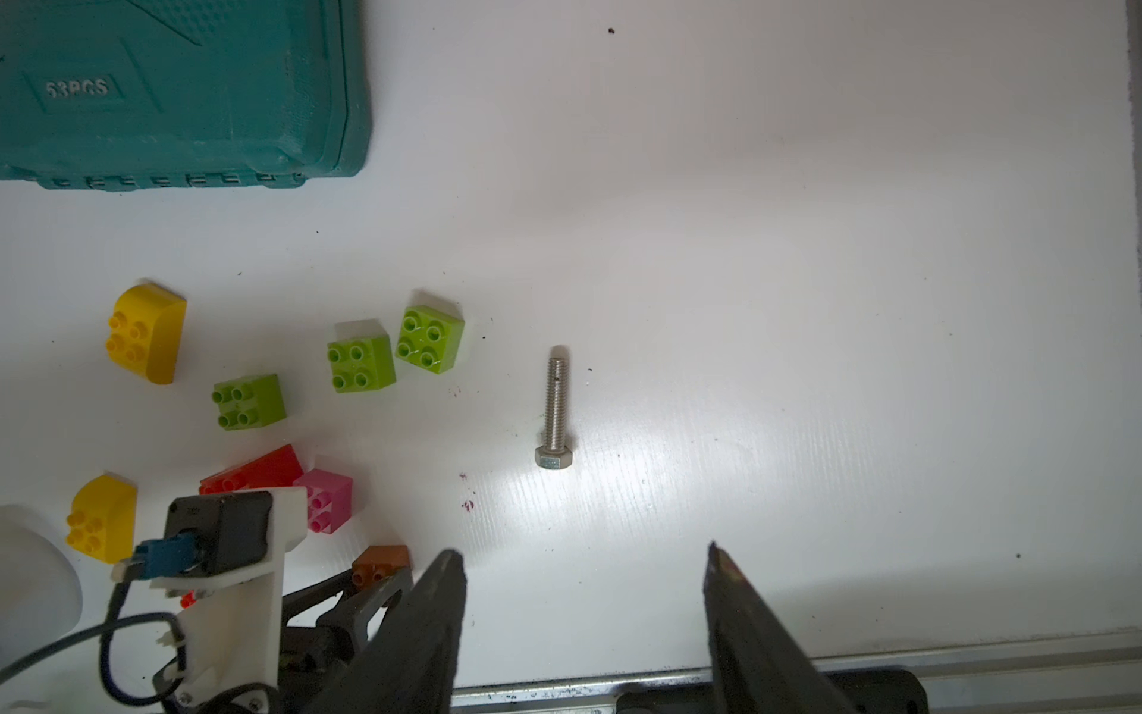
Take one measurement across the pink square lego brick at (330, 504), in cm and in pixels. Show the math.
Physical size ≈ 4.2 cm
Opposite edges: (318, 469), (339, 527)
Size in the image = √((339 - 318)² + (527 - 469)²) = 62 px
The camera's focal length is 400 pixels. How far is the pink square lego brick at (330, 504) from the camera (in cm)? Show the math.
Distance from the camera = focal length · physical size / size in the image = 400 · 4.2 / 62 = 27.1 cm
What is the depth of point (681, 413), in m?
0.26
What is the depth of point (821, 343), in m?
0.24
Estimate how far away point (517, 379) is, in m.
0.27
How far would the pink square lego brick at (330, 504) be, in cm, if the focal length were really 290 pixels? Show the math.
Distance from the camera = focal length · physical size / size in the image = 290 · 4.2 / 62 = 19.6 cm
